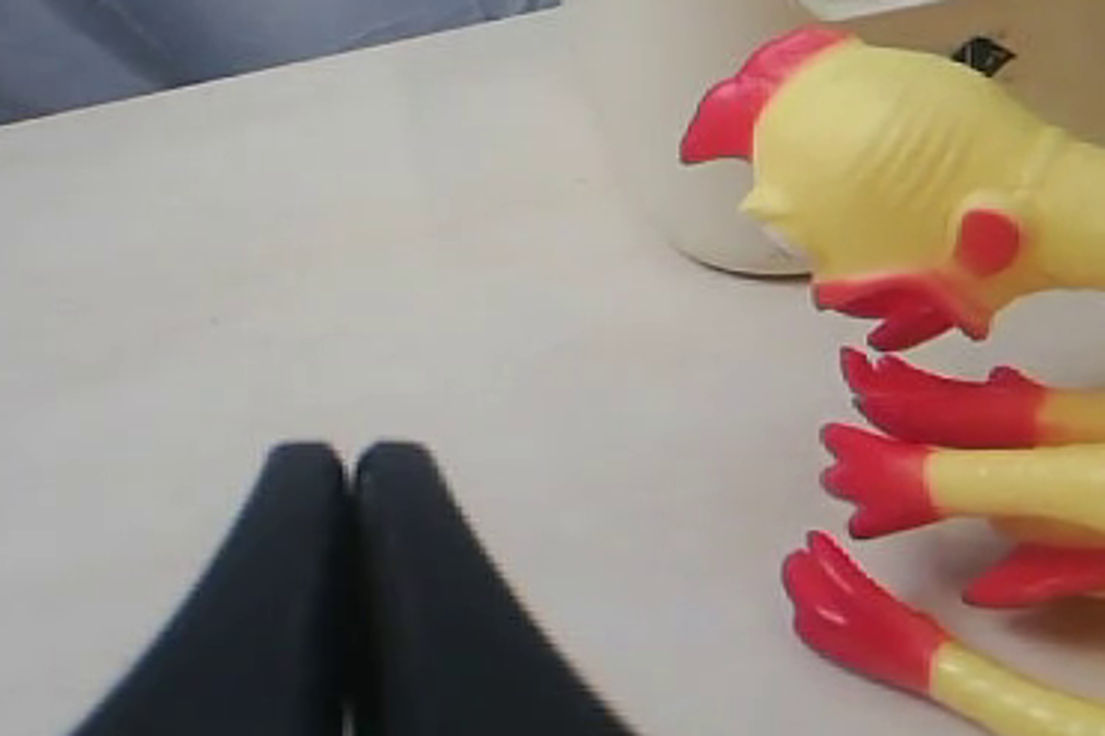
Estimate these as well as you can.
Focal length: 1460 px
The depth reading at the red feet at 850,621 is 32.2 centimeters.
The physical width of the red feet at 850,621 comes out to 2.0 centimeters.
